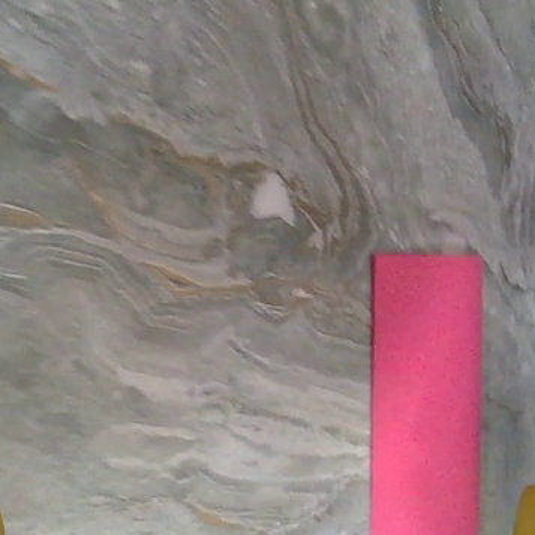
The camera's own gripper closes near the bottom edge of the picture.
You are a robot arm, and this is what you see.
(1) Gripper aimed at the pink sheet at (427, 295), within 0.04 m? True or false?
Solution: False
(2) please estimate depth for the pink sheet
Answer in m. Roughly is fine.
Solution: 0.29 m
